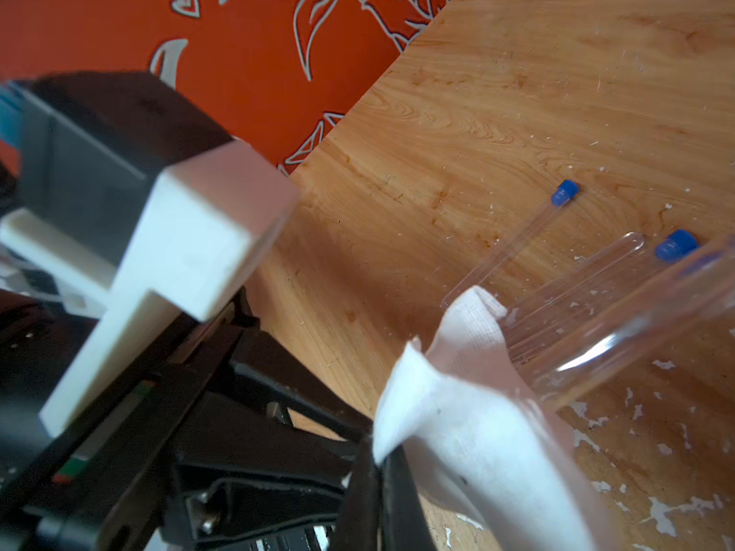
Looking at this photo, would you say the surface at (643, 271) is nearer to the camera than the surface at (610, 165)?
yep
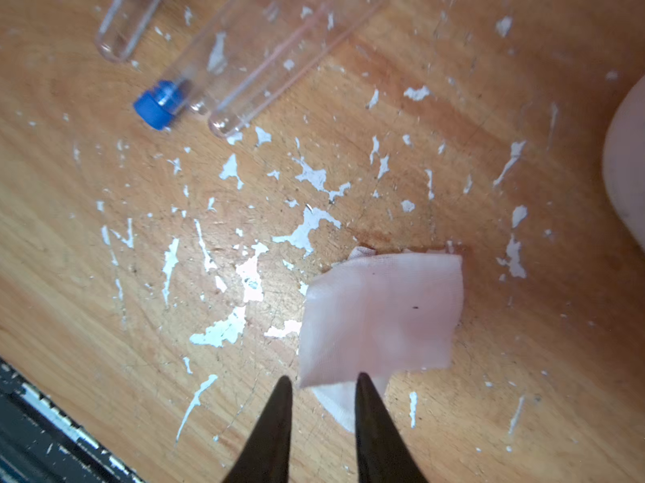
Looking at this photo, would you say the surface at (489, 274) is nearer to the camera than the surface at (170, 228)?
yep
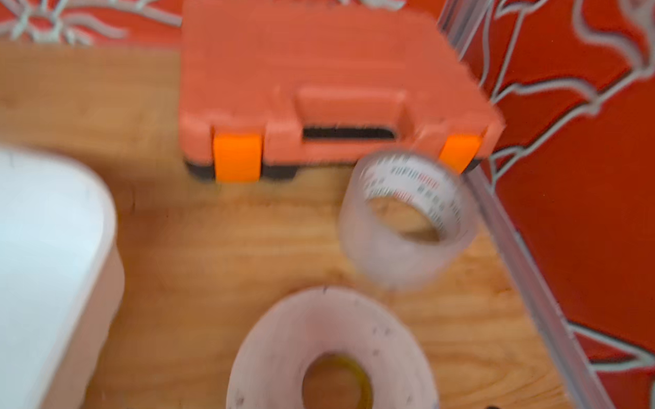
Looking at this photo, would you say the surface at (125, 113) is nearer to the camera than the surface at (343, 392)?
nope
